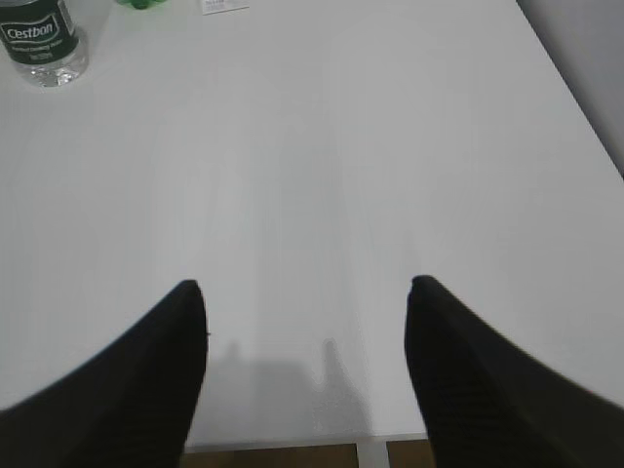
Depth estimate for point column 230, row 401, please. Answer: About 25.7 centimetres from the camera.
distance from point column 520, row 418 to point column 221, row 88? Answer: Looks like 39.1 centimetres.
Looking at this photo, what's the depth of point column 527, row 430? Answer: It's roughly 6.1 centimetres from the lens.
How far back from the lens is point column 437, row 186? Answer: The depth is 35.5 centimetres.
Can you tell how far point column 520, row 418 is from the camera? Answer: Roughly 6.4 centimetres from the viewpoint.
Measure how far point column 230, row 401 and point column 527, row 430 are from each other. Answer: About 22.1 centimetres, straight-line.
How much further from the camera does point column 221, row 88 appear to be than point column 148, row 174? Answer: The gap is 6.3 centimetres.
